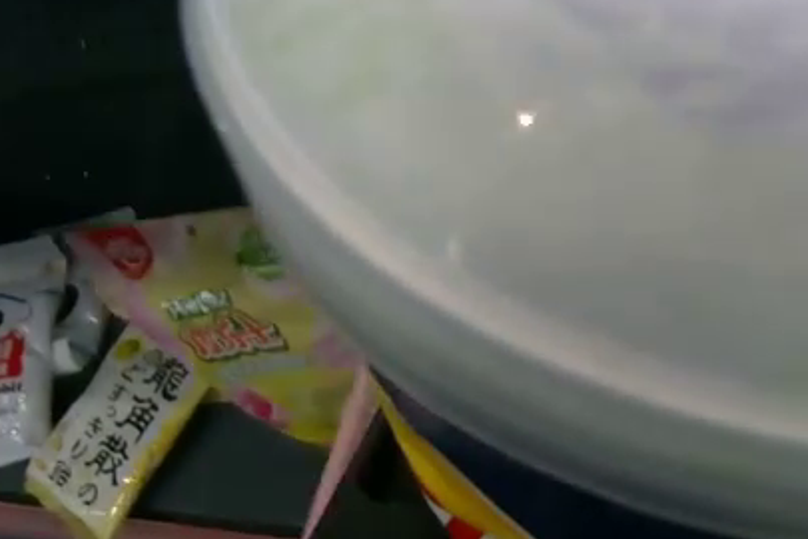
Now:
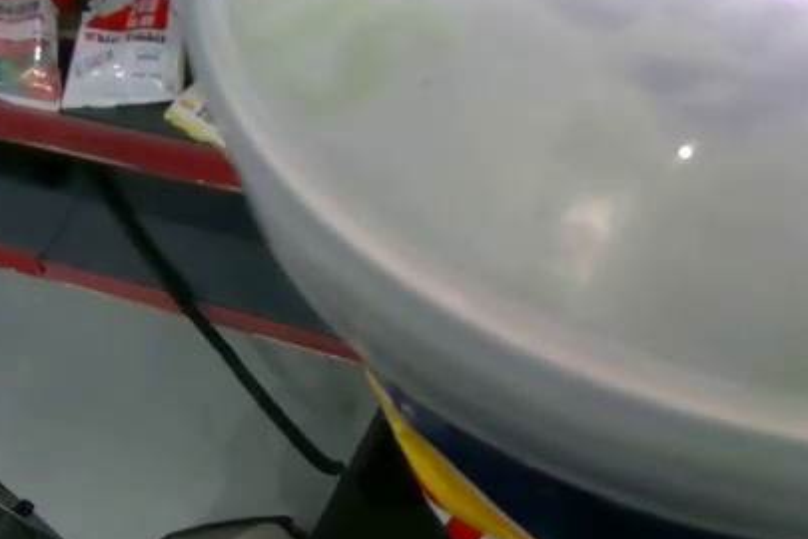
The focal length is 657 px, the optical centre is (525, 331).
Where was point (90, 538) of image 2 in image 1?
out of view
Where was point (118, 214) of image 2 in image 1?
hidden
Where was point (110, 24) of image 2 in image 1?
out of view
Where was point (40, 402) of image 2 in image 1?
out of view
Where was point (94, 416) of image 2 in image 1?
out of view
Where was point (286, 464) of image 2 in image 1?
out of view
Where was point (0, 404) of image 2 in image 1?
out of view
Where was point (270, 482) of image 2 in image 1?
out of view
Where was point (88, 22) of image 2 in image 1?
out of view
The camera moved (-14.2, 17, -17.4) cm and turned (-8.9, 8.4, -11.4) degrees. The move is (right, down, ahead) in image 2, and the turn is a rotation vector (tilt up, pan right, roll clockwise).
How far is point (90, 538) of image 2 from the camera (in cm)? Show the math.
Match in image 1: out of view, so can't triangulate
Depth ≈ 105.3 cm
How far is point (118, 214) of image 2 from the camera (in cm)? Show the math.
Match in image 1: hidden, so can't triangulate
Depth ≈ 111.0 cm
